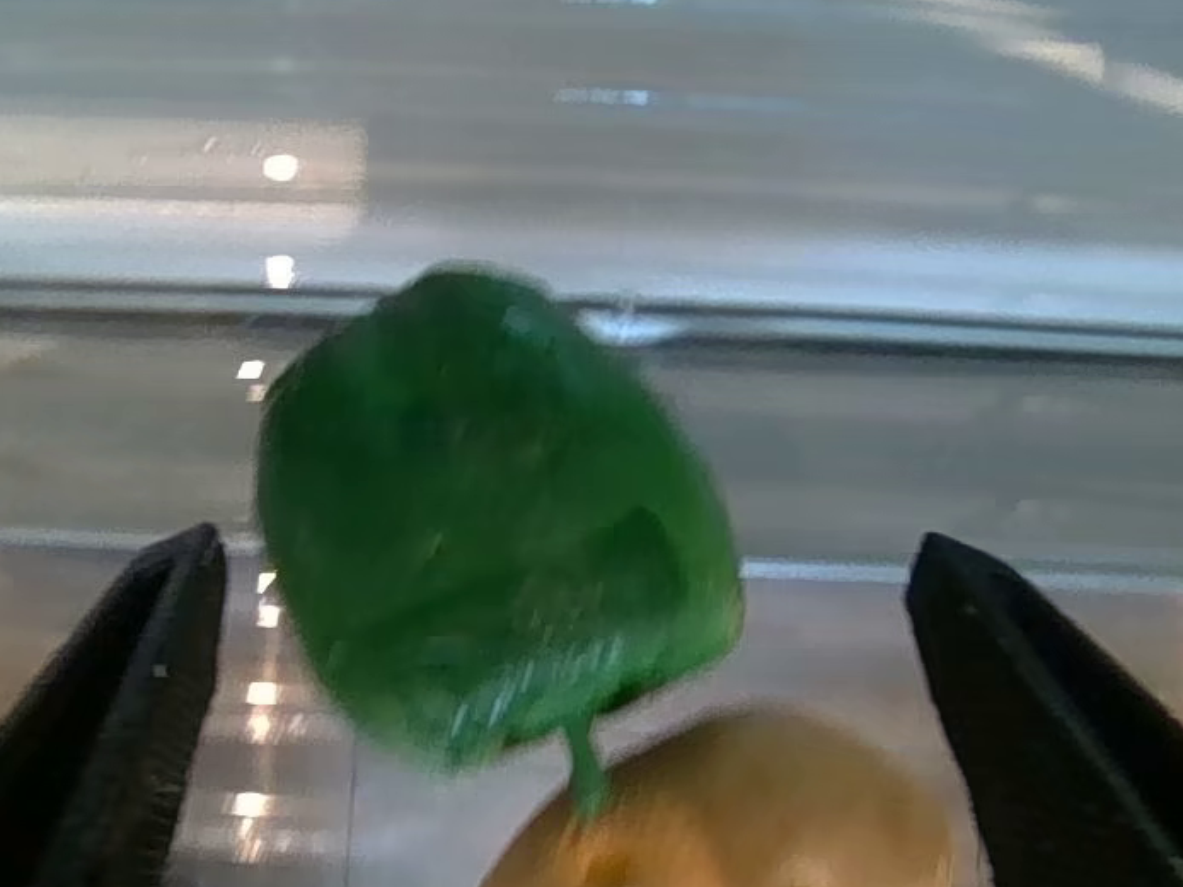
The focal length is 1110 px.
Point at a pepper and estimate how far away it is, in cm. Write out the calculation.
Location: (488, 498)
Opposite edges: (341, 706), (629, 369)
Apparent span = √((629 − 341)² + (706 − 369)²) = 443 px
True span ≈ 6.9 cm
Distance = focal length × true span / apparent span = 1110 × 6.9 / 443 = 17.3 cm
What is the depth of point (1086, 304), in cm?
29.1
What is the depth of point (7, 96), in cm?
25.8
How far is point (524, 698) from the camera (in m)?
0.162
